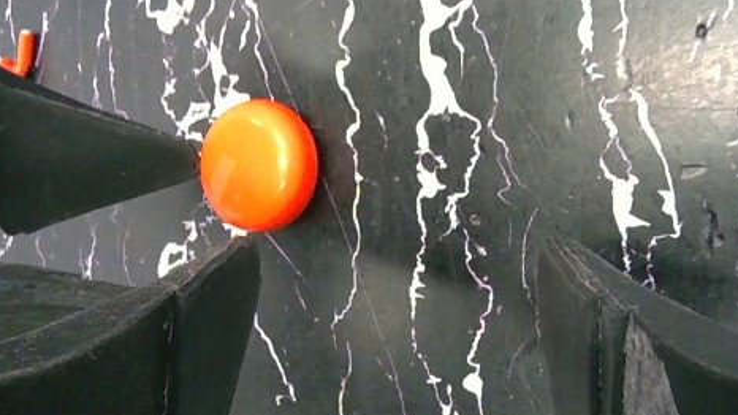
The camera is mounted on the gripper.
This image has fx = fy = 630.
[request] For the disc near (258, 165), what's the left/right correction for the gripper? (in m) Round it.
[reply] Left: 0.05 metres
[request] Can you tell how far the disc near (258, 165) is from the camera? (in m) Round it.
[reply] 0.22 metres
